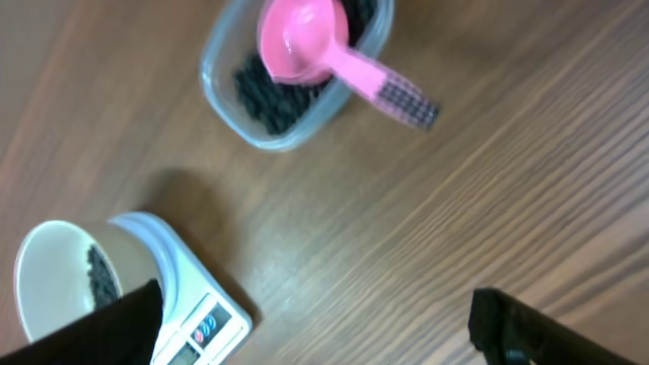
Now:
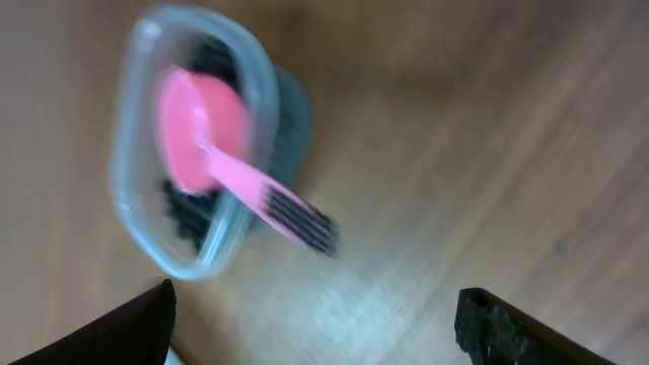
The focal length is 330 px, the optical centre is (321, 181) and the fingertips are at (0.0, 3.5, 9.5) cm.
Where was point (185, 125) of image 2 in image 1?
[282, 24]
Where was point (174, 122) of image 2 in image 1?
[276, 20]
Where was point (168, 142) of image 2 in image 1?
[264, 35]
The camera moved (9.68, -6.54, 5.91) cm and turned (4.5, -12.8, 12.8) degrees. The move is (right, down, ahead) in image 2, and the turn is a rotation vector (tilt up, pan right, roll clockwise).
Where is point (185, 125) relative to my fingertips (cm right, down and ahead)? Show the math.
Match in image 1: (282, 24)
Lens distortion: small
Without the rotation = (282, 24) rotated by (-4.5, 12.8, -12.8) degrees = (326, 60)
Parallax in x = 326 − 185 = 141 px
Pixels from centre = 326 − 321 = 5 px
Depth = (focal length × move right − pixels from centre × move ahead) / parallax = (330 × 9.68 − 5 × 5.91) / 141 = (3194.4 − 29.55) / 141 = 3164.85 / 141 = 22.4 cm
Right of the camera = (x − centre x) × depth / focal length = (185 − 321) × 22.4 / 330 = -9.2 cm
Down from the camera = (y − centre y) × depth / focal length = (125 − 181) × 22.4 / 330 = -3.8 cm
Offset = (right, down, depth) − fingertips = (-9.2, -3.8, 22.4) − (0.0, 3.5, 9.5) = (-9.2, -7.3, 12.9) cm
Between the fingers? no
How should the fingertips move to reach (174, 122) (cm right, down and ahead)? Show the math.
Match in image 1: (276, 20)
Lens distortion: small
Without the rotation = (276, 20) rotated by (-4.5, 12.8, -12.8) degrees = (320, 58)
Parallax in x = 320 − 174 = 146 px
Pixels from centre = 320 − 321 = -1 px
Depth = (focal length × move right − pixels from centre × move ahead) / parallax = (330 × 9.68 − (-1) × 5.91) / 146 = (3194.4 − (-5.91)) / 146 = 3200.31 / 146 = 21.9 cm
Right of the camera = (x − centre x) × depth / focal length = (174 − 321) × 21.9 / 330 = -9.8 cm
Down from the camera = (y − centre y) × depth / focal length = (122 − 181) × 21.9 / 330 = -3.9 cm
Offset = (right, down, depth) − fingertips = (-9.8, -3.9, 21.9) − (0.0, 3.5, 9.5) = (-9.8, -7.4, 12.4) cm
Between the fingers? no
